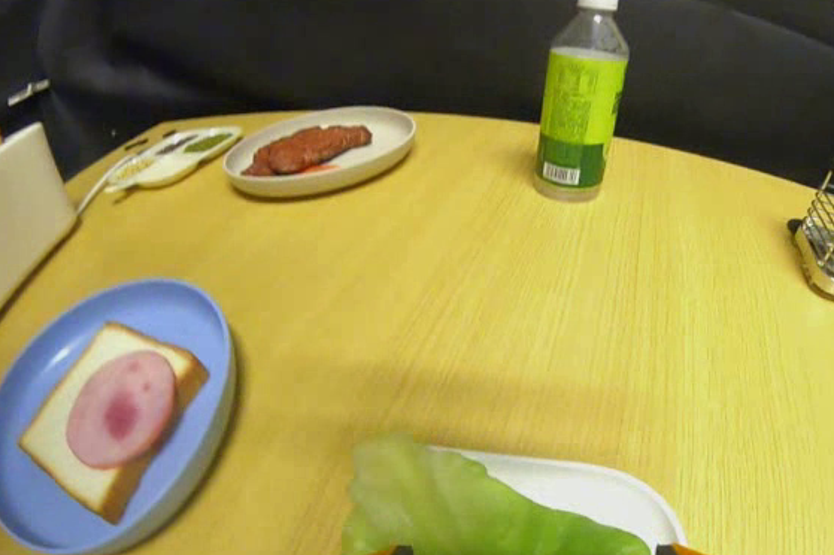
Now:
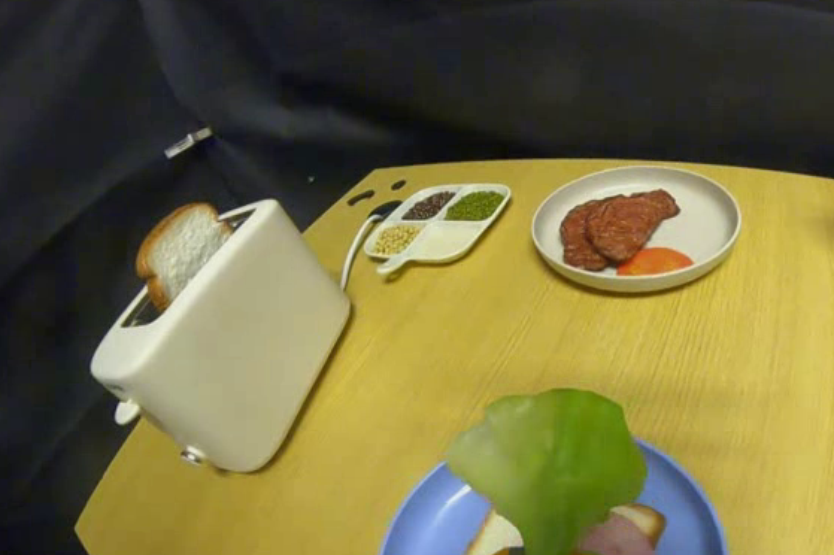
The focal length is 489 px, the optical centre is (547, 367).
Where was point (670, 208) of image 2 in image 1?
[360, 138]
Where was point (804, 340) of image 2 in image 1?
[423, 234]
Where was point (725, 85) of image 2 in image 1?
[460, 41]
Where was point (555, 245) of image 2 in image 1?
[243, 164]
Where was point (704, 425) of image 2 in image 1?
[286, 297]
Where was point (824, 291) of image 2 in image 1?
[469, 199]
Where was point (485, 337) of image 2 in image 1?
[157, 239]
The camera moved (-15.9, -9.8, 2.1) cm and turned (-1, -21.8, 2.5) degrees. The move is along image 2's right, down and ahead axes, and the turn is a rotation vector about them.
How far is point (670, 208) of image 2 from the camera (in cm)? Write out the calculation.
In image 1: (360, 138)
Lens distortion: too large to triangulate
Estimated depth ≈ 45.6 cm
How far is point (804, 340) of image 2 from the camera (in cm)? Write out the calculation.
In image 1: (423, 234)
Lens distortion: too large to triangulate
Estimated depth ≈ 33.7 cm
